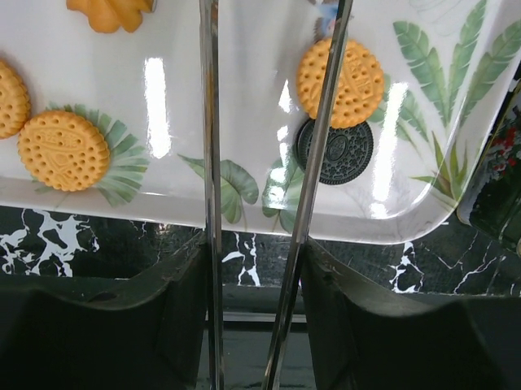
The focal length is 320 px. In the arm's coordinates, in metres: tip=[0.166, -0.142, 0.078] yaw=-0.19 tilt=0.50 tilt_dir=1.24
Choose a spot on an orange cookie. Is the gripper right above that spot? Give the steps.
Orange cookie: pixel (63, 152)
Going straight down, the gripper lands at: (251, 192)
Error right in the image ≈ -0.106 m
Error up in the image ≈ 0.029 m
Image right, in the arm's axes = (cos(yaw), sin(yaw)) = (cos(-0.19), sin(-0.19)) = (0.982, -0.189)
Image up, in the arm's axes = (-sin(yaw), cos(yaw)) = (0.189, 0.982)
Move = error right × image right + error up × image up = -0.106 × (0.982, -0.189) + 0.029 × (0.189, 0.982) = (-0.099, 0.049) m
New position = tip + move = (0.166, -0.142) + (-0.099, 0.049) = (0.067, -0.093) m
Distance to move = √((-0.099)² + 0.049²) = 0.110 m
Lined up (within 0.02 m)? 0.110 ≥ 0.02, so no
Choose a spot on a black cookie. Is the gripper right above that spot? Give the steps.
Black cookie: pixel (348, 154)
Going straight down, the gripper lands at: (251, 192)
Error right in the image ≈ 0.057 m
Error up in the image ≈ 0.028 m
Image right, in the arm's axes = (cos(yaw), sin(yaw)) = (cos(-0.19), sin(-0.19)) = (0.982, -0.189)
Image up, in the arm's axes = (-sin(yaw), cos(yaw)) = (0.189, 0.982)
Move = error right × image right + error up × image up = 0.057 × (0.982, -0.189) + 0.028 × (0.189, 0.982) = (0.061, 0.017) m
New position = tip + move = (0.166, -0.142) + (0.061, 0.017) = (0.227, -0.125) m
Distance to move = √(0.061² + 0.017²) = 0.063 m
Lined up (within 0.02 m)? 0.063 ≥ 0.02, so no
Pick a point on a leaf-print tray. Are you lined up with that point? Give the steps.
Leaf-print tray: pixel (448, 53)
Going straight down, the gripper lands at: (251, 192)
Error right in the image ≈ 0.115 m
Error up in the image ≈ 0.086 m
Image right, in the arm's axes = (cos(yaw), sin(yaw)) = (cos(-0.19), sin(-0.19)) = (0.982, -0.189)
Image up, in the arm's axes = (-sin(yaw), cos(yaw)) = (0.189, 0.982)
Move = error right × image right + error up × image up = 0.115 × (0.982, -0.189) + 0.086 × (0.189, 0.982) = (0.129, 0.063) m
New position = tip + move = (0.166, -0.142) + (0.129, 0.063) = (0.295, -0.079) m
Distance to move = √(0.129² + 0.063²) = 0.144 m
Lined up (within 0.02 m)? 0.144 ≥ 0.02, so no
